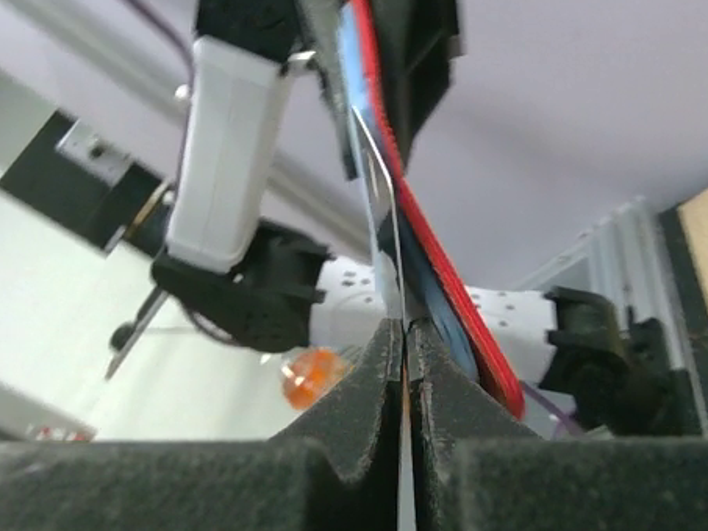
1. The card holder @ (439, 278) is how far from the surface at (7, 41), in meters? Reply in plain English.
My estimate is 1.037 meters.
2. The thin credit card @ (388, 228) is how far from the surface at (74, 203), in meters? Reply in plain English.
My estimate is 1.156 meters.
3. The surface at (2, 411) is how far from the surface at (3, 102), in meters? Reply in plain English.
My estimate is 1.463 meters.
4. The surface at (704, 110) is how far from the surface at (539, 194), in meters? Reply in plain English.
My estimate is 0.210 meters.
